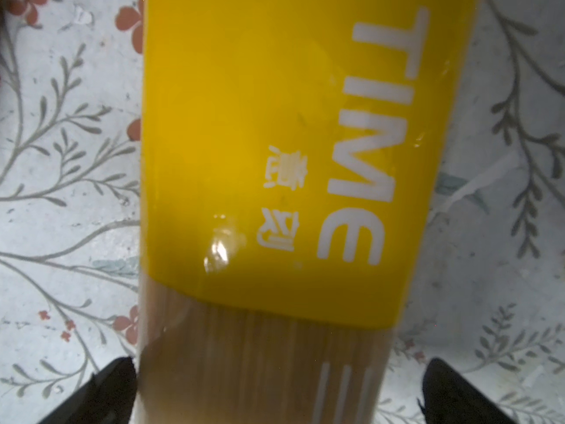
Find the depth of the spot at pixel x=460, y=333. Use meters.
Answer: around 0.110 m
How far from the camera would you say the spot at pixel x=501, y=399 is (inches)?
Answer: around 4.6 in
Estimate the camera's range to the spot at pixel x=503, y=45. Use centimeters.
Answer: around 8.9 cm
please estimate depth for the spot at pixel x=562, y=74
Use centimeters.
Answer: around 9.1 cm
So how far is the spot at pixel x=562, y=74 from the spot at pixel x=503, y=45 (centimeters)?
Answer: around 2.1 cm
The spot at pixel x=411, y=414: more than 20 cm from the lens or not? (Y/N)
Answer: N
